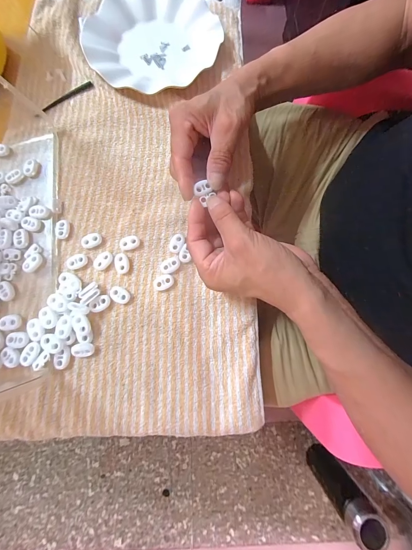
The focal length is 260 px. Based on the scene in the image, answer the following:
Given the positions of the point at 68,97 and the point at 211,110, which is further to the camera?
the point at 68,97

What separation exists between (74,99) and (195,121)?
208 millimetres

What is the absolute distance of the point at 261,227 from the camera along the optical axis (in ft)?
1.304

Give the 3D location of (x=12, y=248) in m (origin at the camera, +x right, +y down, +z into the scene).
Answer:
(-0.215, -0.036, 0.288)

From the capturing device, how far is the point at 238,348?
291mm

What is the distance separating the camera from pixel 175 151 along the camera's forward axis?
0.236 meters

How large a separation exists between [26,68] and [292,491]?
3.335 feet

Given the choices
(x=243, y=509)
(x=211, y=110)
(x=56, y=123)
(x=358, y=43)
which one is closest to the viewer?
(x=211, y=110)

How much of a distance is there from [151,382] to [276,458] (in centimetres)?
63.2

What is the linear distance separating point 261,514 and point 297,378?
2.062ft

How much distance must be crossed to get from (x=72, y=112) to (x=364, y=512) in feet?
2.678

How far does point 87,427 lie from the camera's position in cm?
28.6

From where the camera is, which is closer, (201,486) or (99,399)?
(99,399)

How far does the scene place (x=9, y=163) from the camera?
0.303 meters

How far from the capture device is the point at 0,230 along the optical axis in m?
0.284

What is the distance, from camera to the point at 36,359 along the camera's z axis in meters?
0.277

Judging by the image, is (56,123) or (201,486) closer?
(56,123)

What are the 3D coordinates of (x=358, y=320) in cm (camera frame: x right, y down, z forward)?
(13.2, 3.3, 23.8)

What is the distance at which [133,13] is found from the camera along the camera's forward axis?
310mm

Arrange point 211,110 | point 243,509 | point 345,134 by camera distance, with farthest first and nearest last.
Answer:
point 243,509 > point 345,134 > point 211,110

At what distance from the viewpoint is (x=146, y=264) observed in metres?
0.297

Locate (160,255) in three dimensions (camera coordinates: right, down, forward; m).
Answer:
(-0.052, -0.029, 0.297)

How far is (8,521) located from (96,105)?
990 mm
